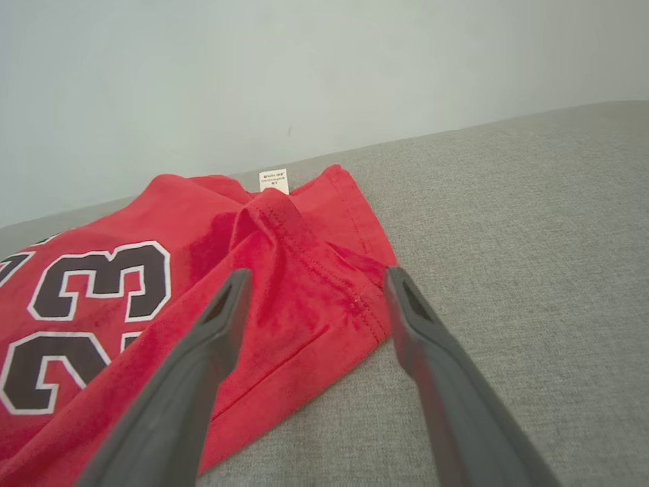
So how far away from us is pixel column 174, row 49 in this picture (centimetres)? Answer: 51.0 centimetres.
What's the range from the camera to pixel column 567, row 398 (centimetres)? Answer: 12.5 centimetres.
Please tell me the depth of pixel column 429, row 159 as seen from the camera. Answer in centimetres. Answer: 31.9 centimetres.
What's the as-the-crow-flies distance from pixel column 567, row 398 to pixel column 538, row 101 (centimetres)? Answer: 52.3 centimetres.
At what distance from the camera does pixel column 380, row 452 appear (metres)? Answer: 0.127 metres.
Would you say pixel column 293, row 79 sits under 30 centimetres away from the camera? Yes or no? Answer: No.
